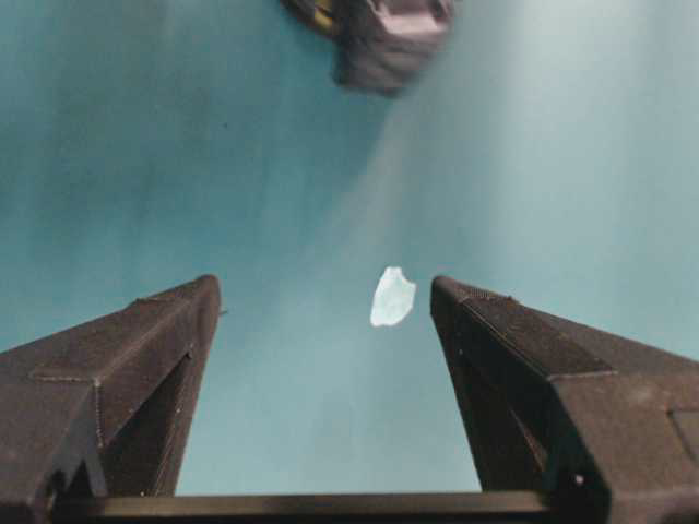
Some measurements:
- How far does the surface at <436, 270> sit from the surface at <387, 133> (centimetres)?
- 4.3 cm.
- Distance of the surface at <387, 133> from the lens (centimetres)?
- 20.7 cm.
- How far would I have to move to get from the surface at <130, 49> to the surface at <90, 255> in a straight line (centimetres)?
- 6.2 cm.
- Compute the depth of the surface at <90, 255> in camera coordinates. [centimetres]
- 19.5 cm.
